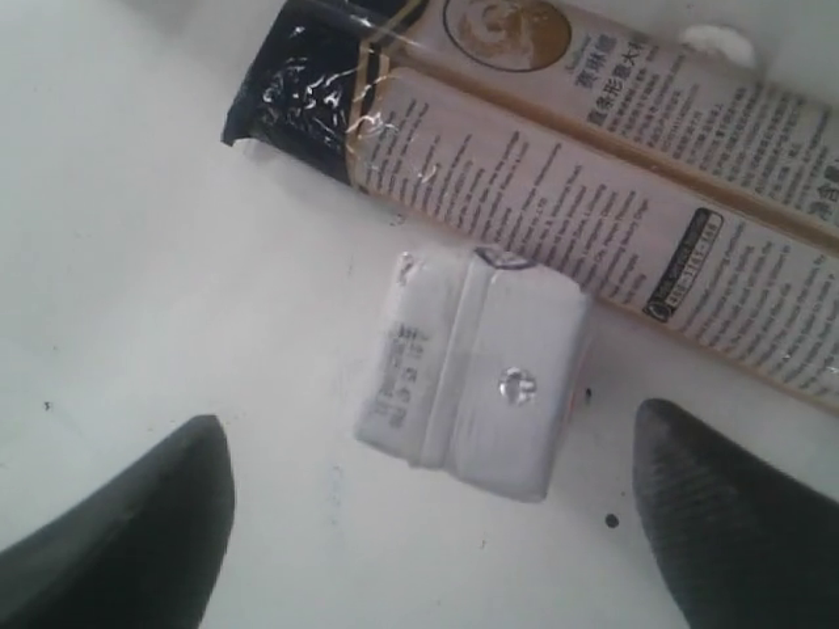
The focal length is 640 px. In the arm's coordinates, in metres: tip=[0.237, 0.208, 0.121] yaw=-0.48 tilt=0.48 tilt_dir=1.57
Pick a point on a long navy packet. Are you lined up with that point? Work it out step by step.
Long navy packet: at (590, 198)
Where the gripper would land: (437, 455)
Offset right in the picture ≈ 0.034 m
Offset up in the picture ≈ 0.067 m
Picture right, in the arm's axes = (cos(yaw), sin(yaw)) = (cos(-0.48), sin(-0.48)) = (0.887, -0.462)
Picture up, in the arm's axes = (-sin(yaw), cos(yaw)) = (0.462, 0.887)
Move = offset right × picture right + offset up × picture up = 0.034 × (0.887, -0.462) + 0.067 × (0.462, 0.887) = (0.061, 0.044) m
New position = tip + move = (0.237, 0.208) + (0.061, 0.044) = (0.298, 0.252) m
Distance to move = √(0.061² + 0.044²) = 0.075 m
Lined up (within 0.02 m)? 0.075 ≥ 0.02, so no
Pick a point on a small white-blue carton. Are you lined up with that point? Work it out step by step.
Small white-blue carton: at (473, 372)
Where the gripper would land: (437, 455)
Offset right in the picture ≈ 0.007 m
Offset up in the picture ≈ 0.017 m
Picture right, in the arm's axes = (cos(yaw), sin(yaw)) = (cos(-0.48), sin(-0.48)) = (0.887, -0.462)
Picture up, in the arm's axes = (-sin(yaw), cos(yaw)) = (0.462, 0.887)
Move = offset right × picture right + offset up × picture up = 0.007 × (0.887, -0.462) + 0.017 × (0.462, 0.887) = (0.014, 0.012) m
New position = tip + move = (0.237, 0.208) + (0.014, 0.012) = (0.251, 0.220) m
Distance to move = √(0.014² + 0.012²) = 0.018 m
Lined up (within 0.02 m)? 0.018 < 0.02, so yes
